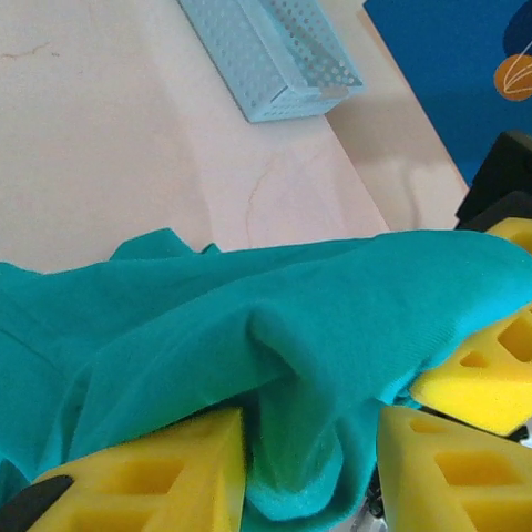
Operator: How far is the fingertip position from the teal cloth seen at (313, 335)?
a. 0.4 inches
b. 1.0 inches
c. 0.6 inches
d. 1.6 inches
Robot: b. 1.0 inches
